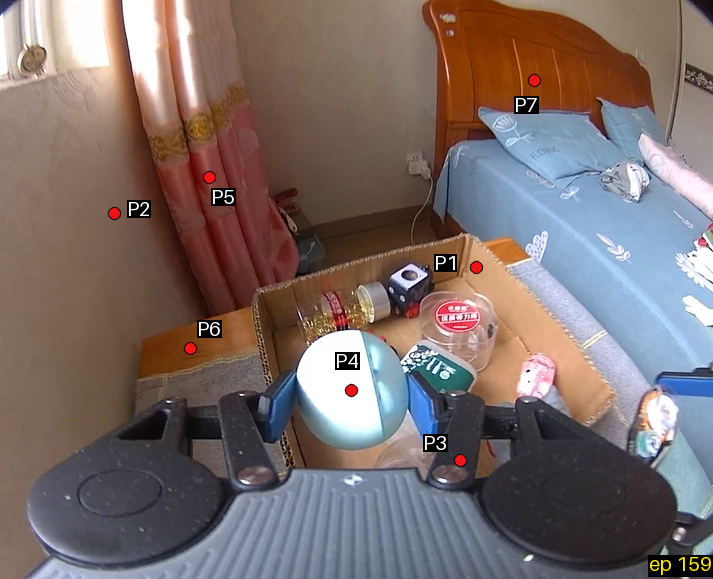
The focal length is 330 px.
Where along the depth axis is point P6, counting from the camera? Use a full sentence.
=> In this image, the depth of point P6 is roughly 356 mm.
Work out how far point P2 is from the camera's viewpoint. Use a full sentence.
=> The camera sees point P2 at a depth of 361 mm.
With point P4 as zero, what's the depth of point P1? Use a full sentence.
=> With point P4 set to zero depth, point P1 sits at 234 mm.
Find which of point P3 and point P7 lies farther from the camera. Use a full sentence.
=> Between point P7 and point P3, the one that lies farther from the camera is point P7.
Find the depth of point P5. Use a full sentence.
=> The distance between the lens and point P5 is 507 mm.
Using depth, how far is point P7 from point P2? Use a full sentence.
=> The distance of point P7 from point P2 is about 1494 mm.
